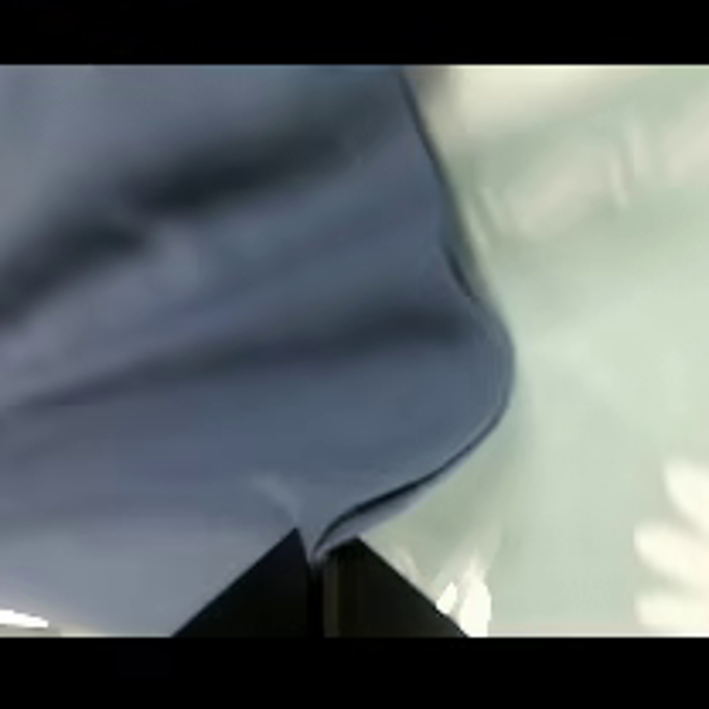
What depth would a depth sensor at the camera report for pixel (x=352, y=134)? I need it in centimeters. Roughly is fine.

21cm

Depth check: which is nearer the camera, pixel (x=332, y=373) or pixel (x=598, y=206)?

pixel (x=598, y=206)

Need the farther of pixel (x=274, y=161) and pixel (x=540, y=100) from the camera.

pixel (x=274, y=161)

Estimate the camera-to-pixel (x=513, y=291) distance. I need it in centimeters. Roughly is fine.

21cm

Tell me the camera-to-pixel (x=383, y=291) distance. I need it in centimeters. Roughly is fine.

23cm

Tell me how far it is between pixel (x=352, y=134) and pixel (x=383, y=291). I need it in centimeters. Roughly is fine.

4cm

